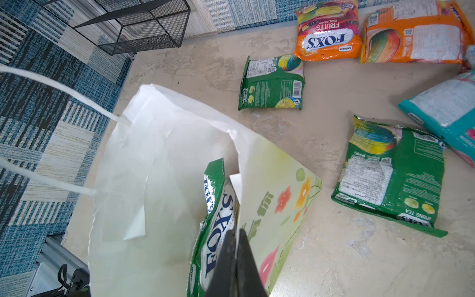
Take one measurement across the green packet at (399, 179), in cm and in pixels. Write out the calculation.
True span ~ 13.9 cm
Edge pixels: (388, 219), (413, 129)
Apparent span = sqrt((413 - 388)**2 + (219 - 129)**2) = 93 px
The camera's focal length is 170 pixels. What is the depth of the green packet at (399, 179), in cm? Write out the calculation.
Distance from the camera = focal length * true span / apparent span = 170 * 13.9 / 93 = 25.4 cm
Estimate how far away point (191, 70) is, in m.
0.540
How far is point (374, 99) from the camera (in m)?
0.320
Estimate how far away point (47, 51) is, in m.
0.528
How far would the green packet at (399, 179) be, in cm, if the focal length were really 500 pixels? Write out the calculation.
Distance from the camera = focal length * true span / apparent span = 500 * 13.9 / 93 = 74.7 cm
